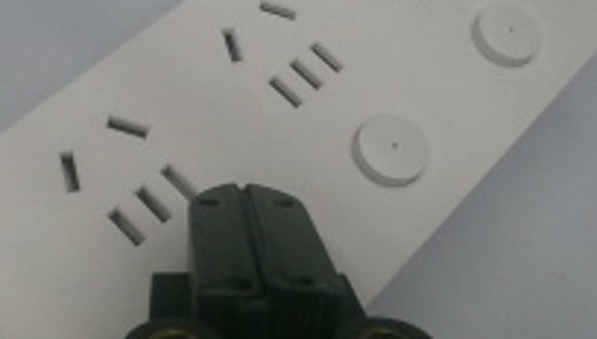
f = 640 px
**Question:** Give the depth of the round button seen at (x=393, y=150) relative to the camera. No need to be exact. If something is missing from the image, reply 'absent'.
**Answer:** 5in, roughly.

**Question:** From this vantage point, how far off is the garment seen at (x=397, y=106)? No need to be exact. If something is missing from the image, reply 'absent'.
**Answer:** absent

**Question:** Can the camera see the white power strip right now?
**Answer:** yes

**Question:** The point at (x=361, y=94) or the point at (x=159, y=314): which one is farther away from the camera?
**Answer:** The point at (x=361, y=94) is deeper.

